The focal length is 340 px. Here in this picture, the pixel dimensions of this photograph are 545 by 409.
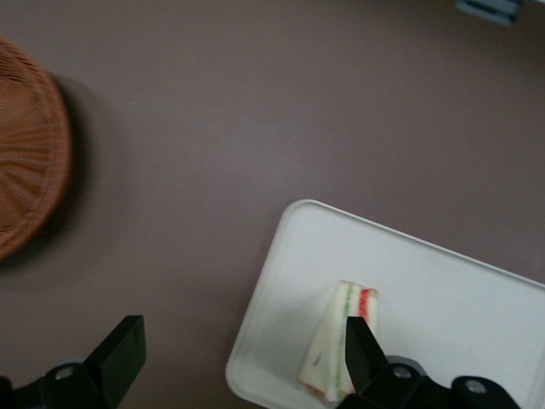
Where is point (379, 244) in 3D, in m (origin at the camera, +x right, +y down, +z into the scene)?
(0.135, 0.051, 0.428)

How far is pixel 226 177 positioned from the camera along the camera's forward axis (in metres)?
0.446

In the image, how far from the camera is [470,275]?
0.420 meters

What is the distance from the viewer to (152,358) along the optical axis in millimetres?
439

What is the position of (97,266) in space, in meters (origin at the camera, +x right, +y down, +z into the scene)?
(-0.232, 0.083, 0.448)

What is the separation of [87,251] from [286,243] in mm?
264

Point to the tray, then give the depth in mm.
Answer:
[447, 286], 421 mm

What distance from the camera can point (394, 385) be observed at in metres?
0.096

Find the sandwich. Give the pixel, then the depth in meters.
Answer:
(328,343), 0.366 meters

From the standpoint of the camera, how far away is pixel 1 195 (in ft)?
1.453

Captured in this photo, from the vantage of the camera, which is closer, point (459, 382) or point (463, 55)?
point (459, 382)

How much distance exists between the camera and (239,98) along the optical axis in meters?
0.451

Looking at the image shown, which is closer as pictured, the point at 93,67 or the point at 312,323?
the point at 312,323

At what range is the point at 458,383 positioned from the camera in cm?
9.6

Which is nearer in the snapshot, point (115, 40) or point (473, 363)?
point (473, 363)

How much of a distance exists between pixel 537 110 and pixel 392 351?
35.3 cm

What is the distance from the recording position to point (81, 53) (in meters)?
0.465

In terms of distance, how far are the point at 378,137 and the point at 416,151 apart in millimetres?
52

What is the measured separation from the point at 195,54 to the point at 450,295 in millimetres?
452
